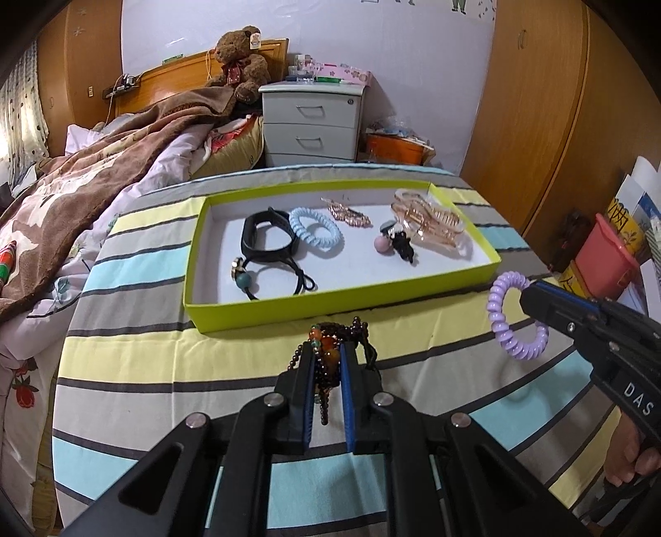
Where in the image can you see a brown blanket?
[83, 181]

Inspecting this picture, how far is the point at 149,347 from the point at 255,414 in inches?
5.85

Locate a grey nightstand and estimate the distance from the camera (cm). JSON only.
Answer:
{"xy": [314, 119], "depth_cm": 83.5}

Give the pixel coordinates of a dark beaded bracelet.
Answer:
(326, 355)

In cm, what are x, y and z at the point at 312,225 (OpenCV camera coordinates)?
(-1.5, -6.2, 26.2)

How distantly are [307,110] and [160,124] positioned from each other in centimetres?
58.6

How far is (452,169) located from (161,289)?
1565 millimetres

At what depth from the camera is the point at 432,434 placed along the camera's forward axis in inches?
2.52

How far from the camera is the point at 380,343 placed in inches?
7.12

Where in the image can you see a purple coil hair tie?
(512,318)

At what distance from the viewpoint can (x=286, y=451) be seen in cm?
6.6

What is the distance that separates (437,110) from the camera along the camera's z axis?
104.1 centimetres

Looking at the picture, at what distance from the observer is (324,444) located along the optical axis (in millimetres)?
133

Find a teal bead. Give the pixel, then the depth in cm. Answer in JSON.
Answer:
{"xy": [243, 280], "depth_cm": 19.5}

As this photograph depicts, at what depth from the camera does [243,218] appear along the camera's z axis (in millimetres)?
266

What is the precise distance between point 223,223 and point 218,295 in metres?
0.103

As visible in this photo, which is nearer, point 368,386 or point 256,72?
point 368,386

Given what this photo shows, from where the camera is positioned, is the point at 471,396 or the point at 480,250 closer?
the point at 471,396

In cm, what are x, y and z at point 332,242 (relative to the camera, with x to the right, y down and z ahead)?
(0.5, -3.9, 23.3)

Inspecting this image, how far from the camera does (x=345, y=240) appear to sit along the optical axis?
0.250 meters

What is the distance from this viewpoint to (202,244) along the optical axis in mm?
215

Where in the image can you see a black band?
[267,237]

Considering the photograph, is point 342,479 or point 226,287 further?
point 226,287
